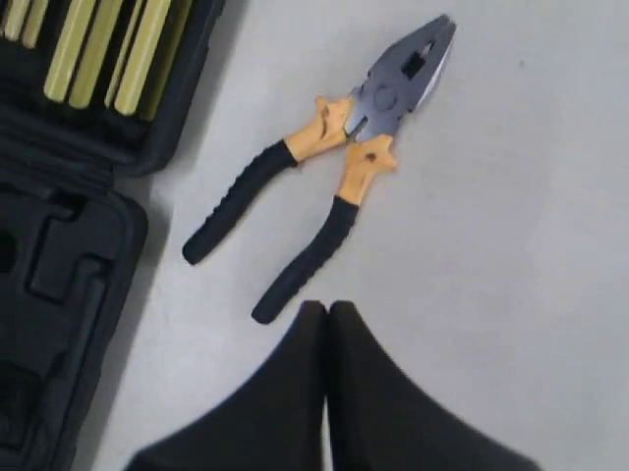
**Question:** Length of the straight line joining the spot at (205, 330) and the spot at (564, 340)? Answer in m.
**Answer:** 0.17 m

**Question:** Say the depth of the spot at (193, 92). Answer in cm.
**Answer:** 21 cm

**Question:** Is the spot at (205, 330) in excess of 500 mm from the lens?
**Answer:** no

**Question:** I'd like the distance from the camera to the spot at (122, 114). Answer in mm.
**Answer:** 204 mm

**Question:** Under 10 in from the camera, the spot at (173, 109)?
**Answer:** yes

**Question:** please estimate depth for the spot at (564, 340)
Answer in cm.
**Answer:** 23 cm

